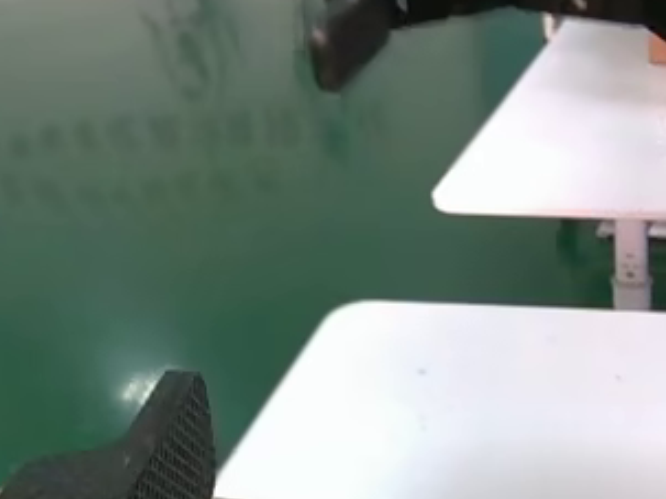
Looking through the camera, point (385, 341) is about 1.08 m away.
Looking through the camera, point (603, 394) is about 0.93 m away.
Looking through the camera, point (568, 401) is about 0.93 m away.
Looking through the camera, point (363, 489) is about 0.87 m away.
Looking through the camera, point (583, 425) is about 0.89 m away.
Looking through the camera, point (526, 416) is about 0.92 m away.
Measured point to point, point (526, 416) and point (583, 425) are 0.06 m apart.
